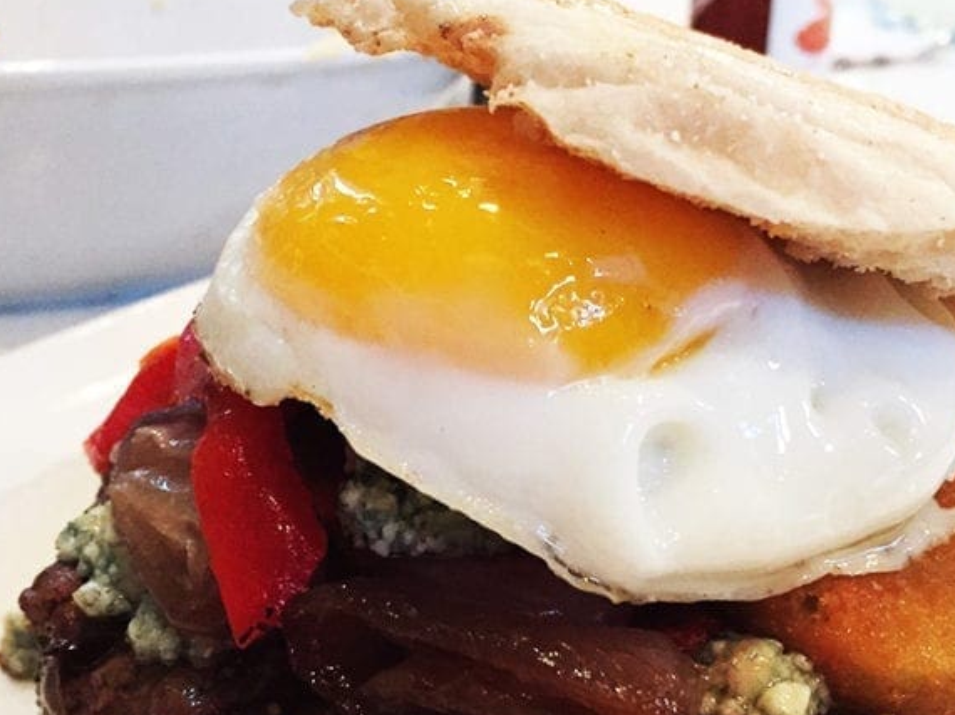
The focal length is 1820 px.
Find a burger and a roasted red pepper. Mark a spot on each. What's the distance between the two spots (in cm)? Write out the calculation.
Burger: pixel (578, 518), depth ≈ 20.9 cm
Roasted red pepper: pixel (235, 486), depth ≈ 23.0 cm
Offset in the image plane ≈ 4.4 cm
Depth offset = 23.0 - 20.9 = 2.1 cm
Straight-line distance = sqrt(offset in the image plane^2 + depth offset^2) = sqrt(4.4^2 + 2.1^2) = 4.9 cm
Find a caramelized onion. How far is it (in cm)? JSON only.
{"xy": [501, 658], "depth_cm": 21.3}
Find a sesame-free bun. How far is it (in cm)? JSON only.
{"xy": [761, 143], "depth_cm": 20.3}
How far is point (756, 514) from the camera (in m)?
0.215
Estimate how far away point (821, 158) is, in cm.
20.3
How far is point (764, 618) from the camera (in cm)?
23.0
